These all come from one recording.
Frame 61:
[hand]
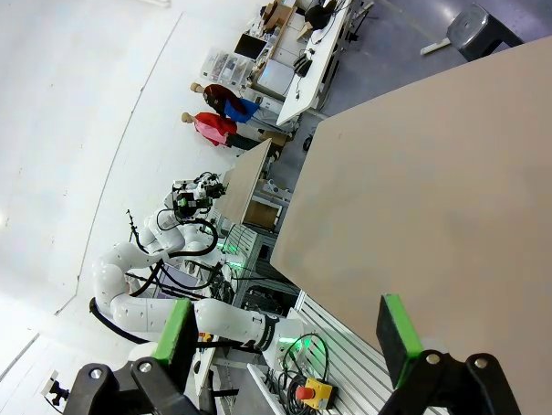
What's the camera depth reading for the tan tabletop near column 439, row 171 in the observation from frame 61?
The picture puts the tan tabletop near column 439, row 171 in the observation from frame 61 at a depth of 0.57 m.
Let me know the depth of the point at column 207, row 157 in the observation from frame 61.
The point at column 207, row 157 in the observation from frame 61 is at a depth of 5.29 m.
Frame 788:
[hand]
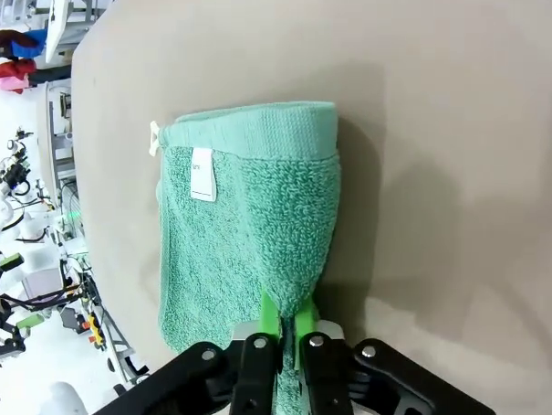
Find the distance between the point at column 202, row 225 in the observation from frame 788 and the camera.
The point at column 202, row 225 in the observation from frame 788 has a depth from the camera of 0.20 m.
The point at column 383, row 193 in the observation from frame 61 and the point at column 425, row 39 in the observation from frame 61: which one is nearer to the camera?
Between the point at column 425, row 39 in the observation from frame 61 and the point at column 383, row 193 in the observation from frame 61, the nearer to the camera turns out to be the point at column 383, row 193 in the observation from frame 61.
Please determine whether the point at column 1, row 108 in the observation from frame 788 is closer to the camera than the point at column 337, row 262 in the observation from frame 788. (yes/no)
no
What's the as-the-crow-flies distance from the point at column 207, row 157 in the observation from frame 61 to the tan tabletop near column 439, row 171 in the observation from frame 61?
The estimated distance from the tan tabletop near column 439, row 171 in the observation from frame 61 to the point at column 207, row 157 in the observation from frame 61 is 4.98 m.
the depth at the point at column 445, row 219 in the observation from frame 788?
Looking through the camera, the point at column 445, row 219 in the observation from frame 788 is about 0.12 m away.
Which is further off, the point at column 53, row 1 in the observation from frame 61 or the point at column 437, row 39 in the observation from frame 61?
Comparing how far the point at column 53, row 1 in the observation from frame 61 and the point at column 437, row 39 in the observation from frame 61 are from the camera, the farther is the point at column 53, row 1 in the observation from frame 61.
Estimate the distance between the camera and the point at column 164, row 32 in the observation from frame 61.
The camera depth at the point at column 164, row 32 in the observation from frame 61 is 4.66 m.
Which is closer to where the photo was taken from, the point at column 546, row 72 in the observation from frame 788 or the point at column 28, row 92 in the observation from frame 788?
Of the point at column 546, row 72 in the observation from frame 788 and the point at column 28, row 92 in the observation from frame 788, the shallower in depth is the point at column 546, row 72 in the observation from frame 788.
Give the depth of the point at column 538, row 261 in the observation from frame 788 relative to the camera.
The range from the camera to the point at column 538, row 261 in the observation from frame 788 is 0.09 m.
